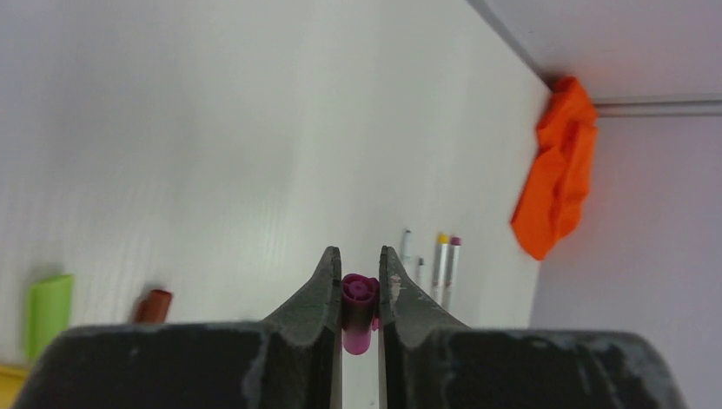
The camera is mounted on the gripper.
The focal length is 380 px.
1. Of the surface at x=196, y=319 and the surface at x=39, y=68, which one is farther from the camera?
The surface at x=196, y=319
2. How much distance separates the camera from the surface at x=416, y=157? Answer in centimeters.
Approximately 34.0 cm
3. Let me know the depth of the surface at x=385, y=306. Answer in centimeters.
Approximately 8.7 cm
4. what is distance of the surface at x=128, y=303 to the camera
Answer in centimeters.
Approximately 18.3 cm
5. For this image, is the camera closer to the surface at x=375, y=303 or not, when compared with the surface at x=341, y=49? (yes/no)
Yes
